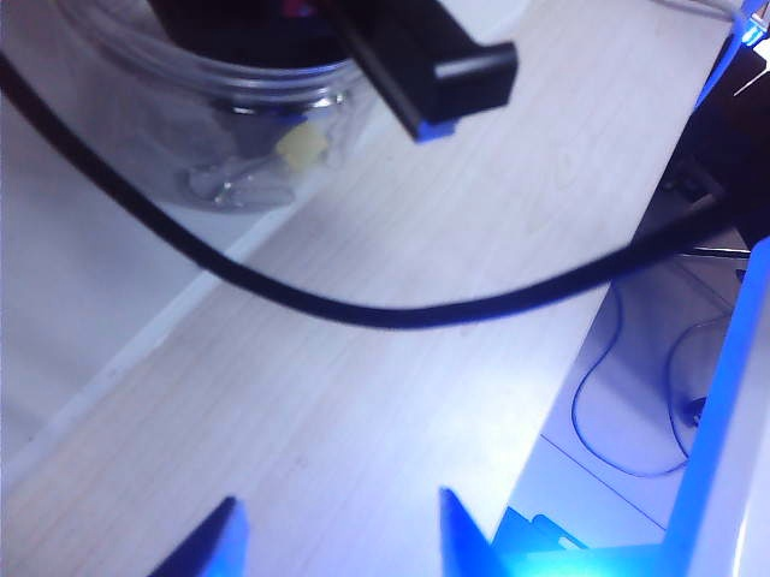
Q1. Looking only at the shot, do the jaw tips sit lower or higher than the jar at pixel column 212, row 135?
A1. Lower

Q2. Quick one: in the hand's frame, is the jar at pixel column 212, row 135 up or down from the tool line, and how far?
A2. 3.9 centimeters up

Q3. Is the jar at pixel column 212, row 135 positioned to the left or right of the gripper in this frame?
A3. Left

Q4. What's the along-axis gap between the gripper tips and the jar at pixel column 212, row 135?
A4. 10.7 centimeters

